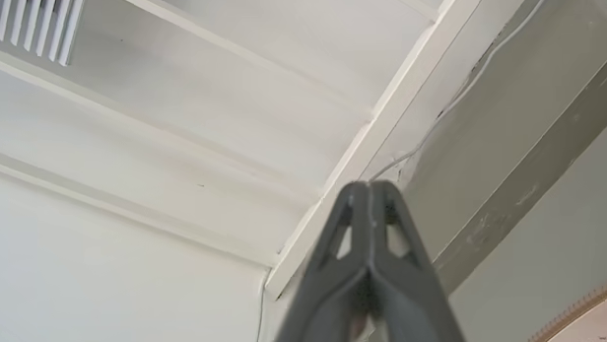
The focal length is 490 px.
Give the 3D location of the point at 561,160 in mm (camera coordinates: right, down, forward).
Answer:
(379, -15, 674)

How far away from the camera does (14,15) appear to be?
2.821ft

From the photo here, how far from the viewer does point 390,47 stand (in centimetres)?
100.1

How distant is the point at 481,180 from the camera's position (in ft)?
2.481

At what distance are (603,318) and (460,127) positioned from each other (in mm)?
523

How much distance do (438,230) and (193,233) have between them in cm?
46.4

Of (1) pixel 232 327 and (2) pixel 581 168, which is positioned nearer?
(2) pixel 581 168

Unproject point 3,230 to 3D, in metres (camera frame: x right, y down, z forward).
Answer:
(-0.533, 0.106, 0.914)

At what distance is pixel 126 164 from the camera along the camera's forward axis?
0.986 meters

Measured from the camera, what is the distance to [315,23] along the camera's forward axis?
3.228 feet

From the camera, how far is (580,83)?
0.623 meters

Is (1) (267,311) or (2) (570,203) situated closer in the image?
(2) (570,203)

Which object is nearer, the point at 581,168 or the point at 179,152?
the point at 581,168

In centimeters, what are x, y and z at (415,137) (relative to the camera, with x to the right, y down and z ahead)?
(24.3, -7.1, 101.8)

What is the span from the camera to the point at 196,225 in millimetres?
965

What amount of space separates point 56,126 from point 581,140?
3.009ft

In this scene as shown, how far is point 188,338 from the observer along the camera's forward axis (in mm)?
979

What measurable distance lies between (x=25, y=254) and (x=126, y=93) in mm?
361

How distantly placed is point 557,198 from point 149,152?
756mm

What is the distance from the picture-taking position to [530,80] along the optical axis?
0.737 metres

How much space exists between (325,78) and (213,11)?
0.264 meters
